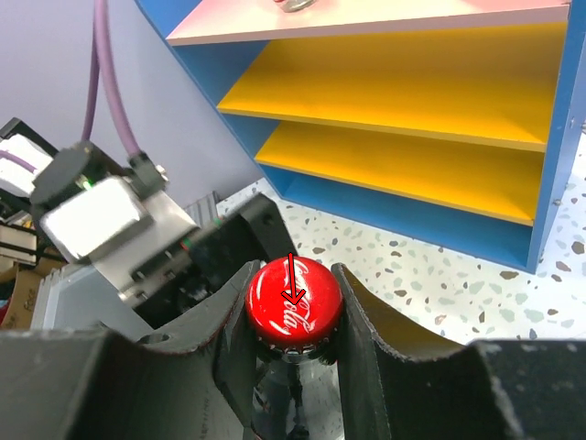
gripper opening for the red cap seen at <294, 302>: 3 centimetres
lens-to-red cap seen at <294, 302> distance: 10 centimetres
